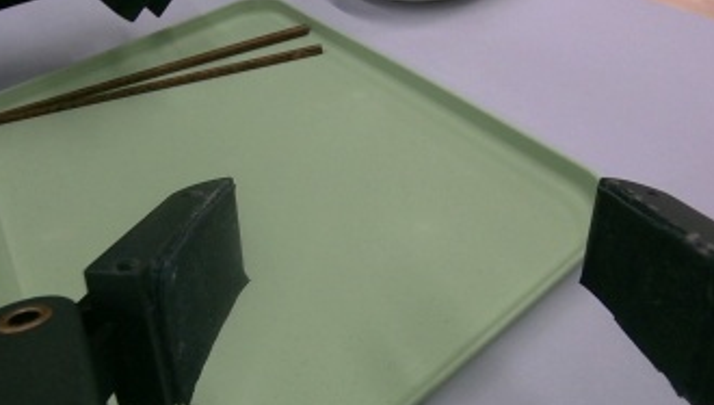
Could you estimate how far the chopsticks at [148, 74] is from the camera? (Unit: inches) Leave out the unit. 15.1
Depth of the tray at [364, 180] from the viewer? (Unit: inches) Leave out the unit. 10.4
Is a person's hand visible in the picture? No, none is visible.
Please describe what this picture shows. A pair of brown chopsticks rests on a light green tray on a pale surface, with the dark jaws of a gripper in the foreground.
Let me know the depth of the spot at pixel [613, 148]. (Unit: inches) Leave out the unit. 10.2
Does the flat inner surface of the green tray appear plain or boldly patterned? It appears plain, without any bold pattern.
How much further from the camera does the spot at pixel [11, 161] appear to be than the spot at pixel [1, 230]? (Unit: inches) Leave out the unit. 2.0
